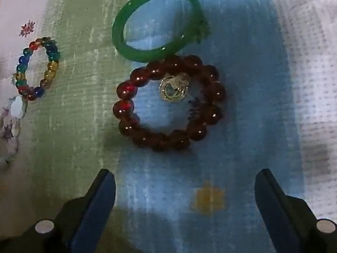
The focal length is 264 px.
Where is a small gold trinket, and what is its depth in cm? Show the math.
Pixel: (171, 88)
Opposite edges: (159, 92), (189, 85)
Apparent span = √((189 - 159)² + (92 - 85)²) = 31 px
Physical span ≈ 2.1 cm
Distance from the camera = focal length · physical span / apparent span = 264 · 2.1 / 31 = 17.9 cm
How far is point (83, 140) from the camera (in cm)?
19.0
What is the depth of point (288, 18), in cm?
17.1
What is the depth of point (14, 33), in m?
0.257
